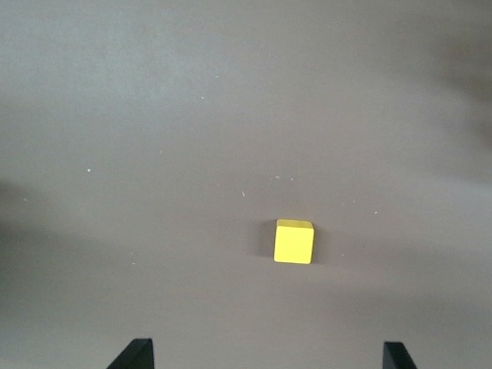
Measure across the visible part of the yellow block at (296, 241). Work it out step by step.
Physical span ≈ 5.0 cm
Edges: (275, 239), (312, 243)
Span in the image = √((312 - 275)² + (243 - 239)²) = 37 px
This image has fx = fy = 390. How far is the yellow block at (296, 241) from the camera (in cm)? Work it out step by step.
Distance from the camera = focal length · physical span / span in the image = 390 · 5.0 / 37 = 52.7 cm
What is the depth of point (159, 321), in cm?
59.1
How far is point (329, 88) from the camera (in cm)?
53.5
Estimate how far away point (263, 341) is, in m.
0.600
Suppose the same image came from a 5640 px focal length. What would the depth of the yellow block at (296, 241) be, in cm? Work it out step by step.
Distance from the camera = focal length · physical span / span in the image = 5640 · 5.0 / 37 = 762.2 cm
